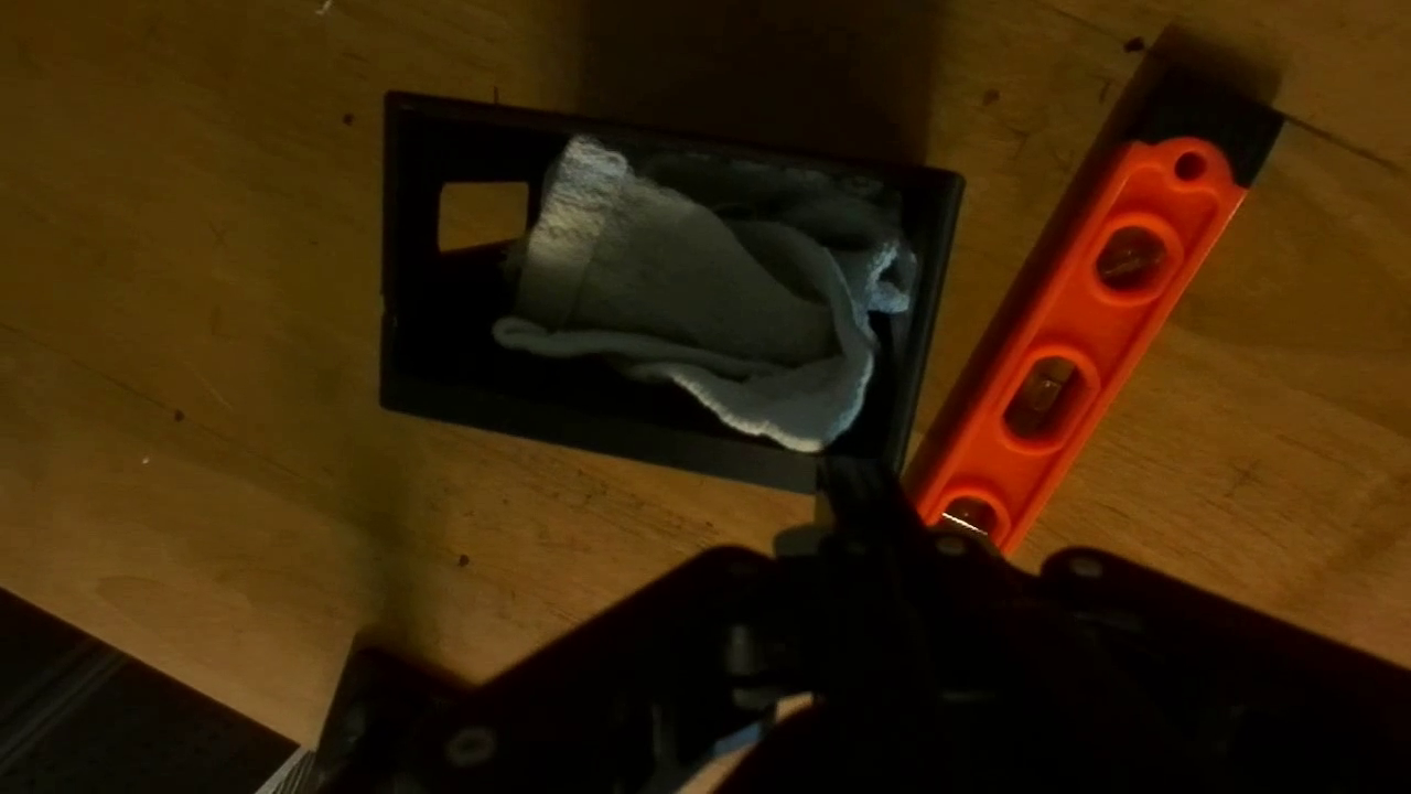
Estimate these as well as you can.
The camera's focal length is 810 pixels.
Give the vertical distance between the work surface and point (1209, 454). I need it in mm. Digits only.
0

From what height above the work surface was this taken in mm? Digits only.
317

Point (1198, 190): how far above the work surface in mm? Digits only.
18

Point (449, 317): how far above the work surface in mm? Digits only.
120

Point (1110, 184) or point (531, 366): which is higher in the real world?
point (531, 366)

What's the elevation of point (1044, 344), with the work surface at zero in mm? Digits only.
15

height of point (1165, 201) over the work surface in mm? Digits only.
15

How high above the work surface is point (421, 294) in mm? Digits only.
128

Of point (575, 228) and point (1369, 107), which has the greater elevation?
point (575, 228)

